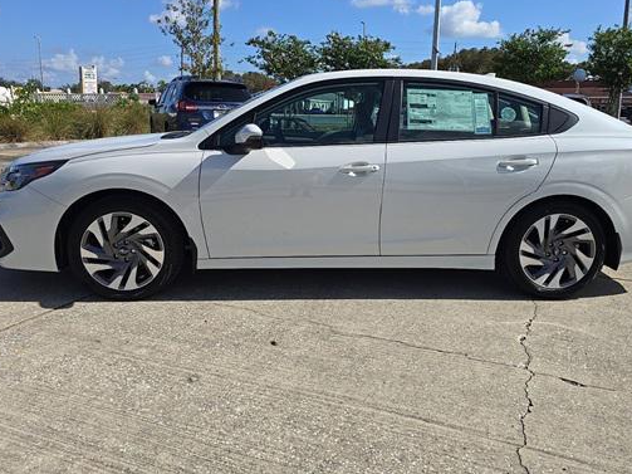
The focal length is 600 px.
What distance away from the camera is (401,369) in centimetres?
324

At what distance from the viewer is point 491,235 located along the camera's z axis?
411 centimetres

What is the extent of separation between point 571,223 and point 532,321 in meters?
0.76

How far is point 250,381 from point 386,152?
1.77 metres

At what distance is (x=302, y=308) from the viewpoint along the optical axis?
410 cm

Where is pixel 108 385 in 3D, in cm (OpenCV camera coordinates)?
(-104, 74, 310)

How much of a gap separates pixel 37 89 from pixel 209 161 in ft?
67.6

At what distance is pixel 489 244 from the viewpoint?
163 inches

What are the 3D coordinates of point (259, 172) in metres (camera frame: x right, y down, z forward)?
(-0.37, -0.43, 3.99)

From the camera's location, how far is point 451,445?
8.44 ft

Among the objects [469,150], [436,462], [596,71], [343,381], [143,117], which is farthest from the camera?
[596,71]

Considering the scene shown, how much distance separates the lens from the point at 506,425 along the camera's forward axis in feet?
8.91

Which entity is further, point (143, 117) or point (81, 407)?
point (143, 117)

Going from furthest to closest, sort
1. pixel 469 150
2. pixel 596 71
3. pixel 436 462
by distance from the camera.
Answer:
pixel 596 71 → pixel 469 150 → pixel 436 462

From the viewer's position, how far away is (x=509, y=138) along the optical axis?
13.4ft

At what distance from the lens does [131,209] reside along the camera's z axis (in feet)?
13.3

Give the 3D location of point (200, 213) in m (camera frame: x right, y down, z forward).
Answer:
(-0.77, -0.16, 4.05)

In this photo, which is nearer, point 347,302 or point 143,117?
point 347,302

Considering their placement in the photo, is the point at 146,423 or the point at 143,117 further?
the point at 143,117

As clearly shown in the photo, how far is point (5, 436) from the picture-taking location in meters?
2.67

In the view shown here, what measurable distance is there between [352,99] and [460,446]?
245cm

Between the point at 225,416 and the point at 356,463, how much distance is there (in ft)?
2.23

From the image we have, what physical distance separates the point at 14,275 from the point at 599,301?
4.44 metres
